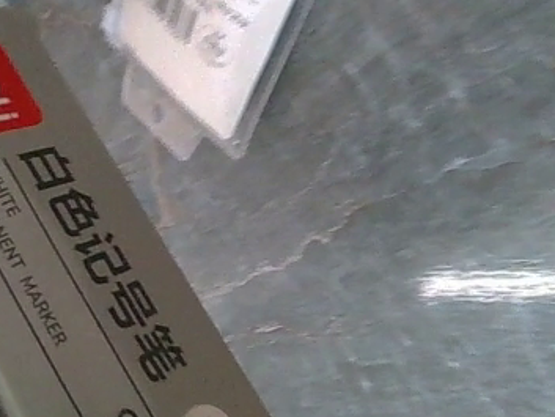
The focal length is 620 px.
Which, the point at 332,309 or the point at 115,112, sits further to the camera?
the point at 115,112

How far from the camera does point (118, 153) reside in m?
0.306

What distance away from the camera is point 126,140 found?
299mm

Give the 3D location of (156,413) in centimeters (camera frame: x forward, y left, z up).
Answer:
(7.9, 1.6, -2.7)

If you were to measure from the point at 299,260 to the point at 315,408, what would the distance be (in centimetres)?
7.3

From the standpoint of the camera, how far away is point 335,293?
240mm

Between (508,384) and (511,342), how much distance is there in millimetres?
16

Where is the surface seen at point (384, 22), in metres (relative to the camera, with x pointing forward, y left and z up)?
(0.191, -0.031, 0.055)

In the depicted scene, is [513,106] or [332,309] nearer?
[513,106]

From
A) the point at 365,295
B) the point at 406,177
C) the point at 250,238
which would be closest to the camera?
the point at 406,177

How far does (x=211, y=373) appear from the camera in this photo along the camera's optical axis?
0.281 ft

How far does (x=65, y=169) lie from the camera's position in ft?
0.291

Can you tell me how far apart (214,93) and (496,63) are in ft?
0.330

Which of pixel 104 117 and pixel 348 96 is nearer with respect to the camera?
pixel 348 96

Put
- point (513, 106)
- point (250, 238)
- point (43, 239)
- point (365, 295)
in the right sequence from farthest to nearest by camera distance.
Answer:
point (250, 238), point (365, 295), point (513, 106), point (43, 239)

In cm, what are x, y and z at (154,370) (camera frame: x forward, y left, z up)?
(8.2, 1.7, -2.2)

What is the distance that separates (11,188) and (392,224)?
15.0 centimetres

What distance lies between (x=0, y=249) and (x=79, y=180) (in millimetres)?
16

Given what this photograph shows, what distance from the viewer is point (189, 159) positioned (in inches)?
10.70

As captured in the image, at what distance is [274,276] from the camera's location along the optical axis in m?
0.261

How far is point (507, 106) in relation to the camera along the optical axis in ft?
0.576

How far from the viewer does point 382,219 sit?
0.703ft

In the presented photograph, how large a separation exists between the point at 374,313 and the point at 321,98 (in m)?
0.081
